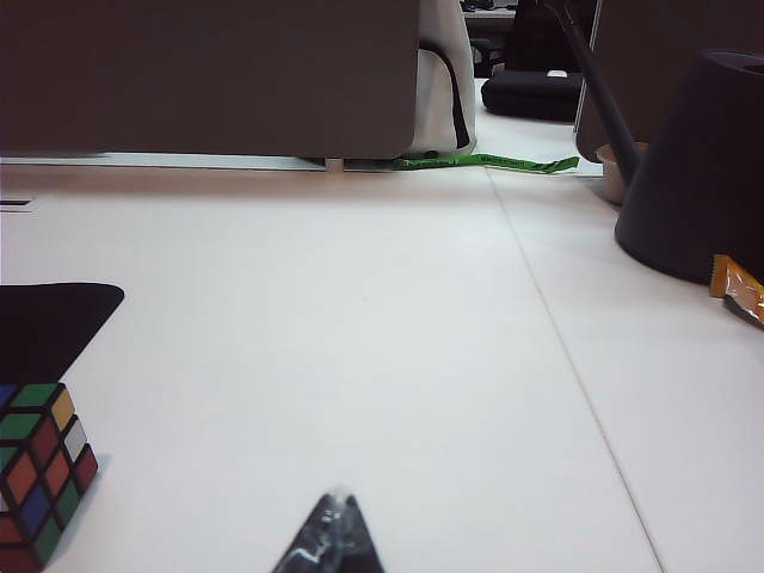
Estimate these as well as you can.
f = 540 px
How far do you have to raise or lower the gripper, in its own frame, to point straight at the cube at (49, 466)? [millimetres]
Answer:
113 millimeters down
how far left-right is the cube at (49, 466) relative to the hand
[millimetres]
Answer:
144 millimeters left
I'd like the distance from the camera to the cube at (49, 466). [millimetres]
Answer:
241 millimeters
